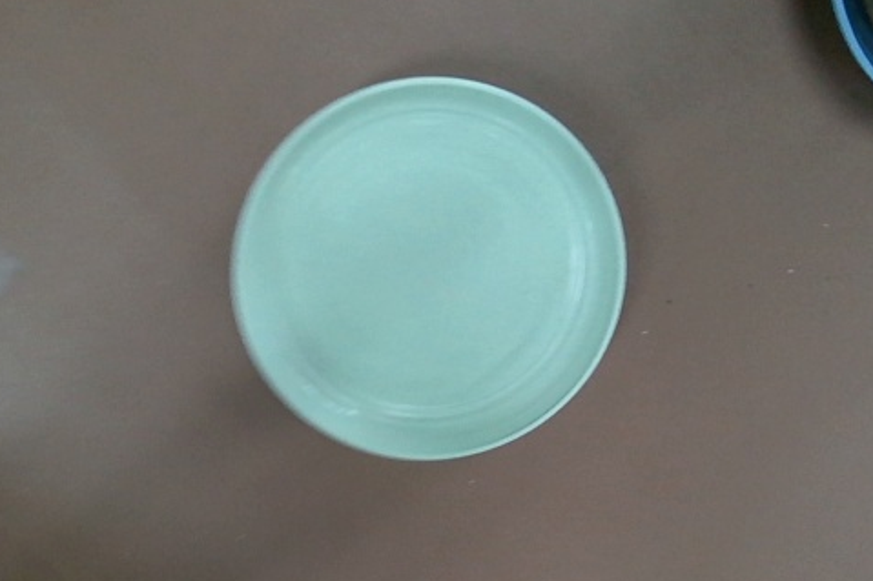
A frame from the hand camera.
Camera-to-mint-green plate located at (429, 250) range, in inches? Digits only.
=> 14.7
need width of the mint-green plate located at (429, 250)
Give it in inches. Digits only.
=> 7.9
